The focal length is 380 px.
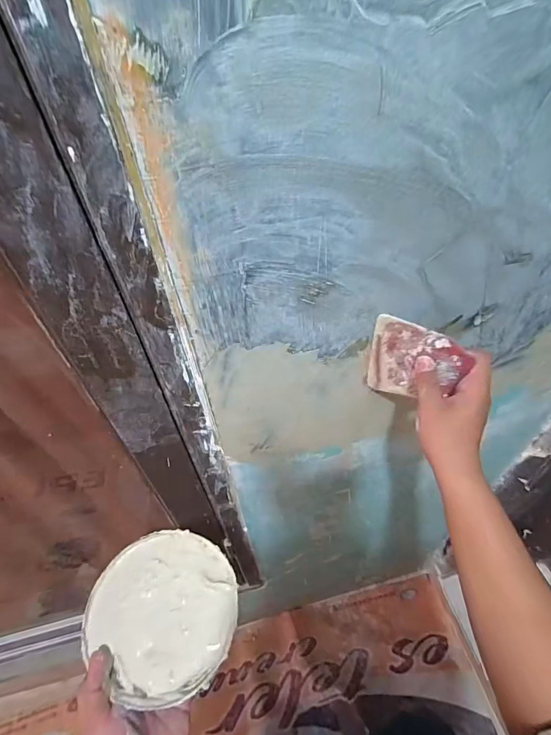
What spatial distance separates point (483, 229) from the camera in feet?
1.158

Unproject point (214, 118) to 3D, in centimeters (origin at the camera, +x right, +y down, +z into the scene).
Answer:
(-3.9, -16.0, 24.3)

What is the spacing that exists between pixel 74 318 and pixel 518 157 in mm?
397

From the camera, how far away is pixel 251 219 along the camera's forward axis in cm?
29.6

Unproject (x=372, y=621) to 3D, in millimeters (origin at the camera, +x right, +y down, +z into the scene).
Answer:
(315, 822, 1225)

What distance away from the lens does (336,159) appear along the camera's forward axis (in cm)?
27.8

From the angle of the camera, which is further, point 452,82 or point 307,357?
point 307,357

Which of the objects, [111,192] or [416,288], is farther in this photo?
[416,288]

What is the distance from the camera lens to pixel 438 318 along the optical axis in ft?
1.388

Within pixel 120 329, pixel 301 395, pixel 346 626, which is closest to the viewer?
pixel 120 329

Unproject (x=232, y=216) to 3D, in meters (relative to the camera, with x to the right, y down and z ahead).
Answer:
(-0.033, -0.116, 0.290)

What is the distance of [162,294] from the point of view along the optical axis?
0.327 metres

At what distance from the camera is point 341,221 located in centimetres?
31.4

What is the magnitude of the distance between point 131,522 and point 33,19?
1605 mm

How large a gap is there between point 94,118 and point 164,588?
0.417 meters

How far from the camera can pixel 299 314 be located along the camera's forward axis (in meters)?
0.376

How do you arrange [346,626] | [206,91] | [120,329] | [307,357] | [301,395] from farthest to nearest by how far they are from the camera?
[346,626] → [301,395] → [307,357] → [120,329] → [206,91]

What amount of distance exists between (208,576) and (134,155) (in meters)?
0.389

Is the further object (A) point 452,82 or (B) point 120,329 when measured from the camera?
(B) point 120,329

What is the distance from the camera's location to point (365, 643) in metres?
1.183

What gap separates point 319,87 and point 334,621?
1.416 m

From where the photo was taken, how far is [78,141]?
23.8 centimetres

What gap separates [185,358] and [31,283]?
0.475 feet
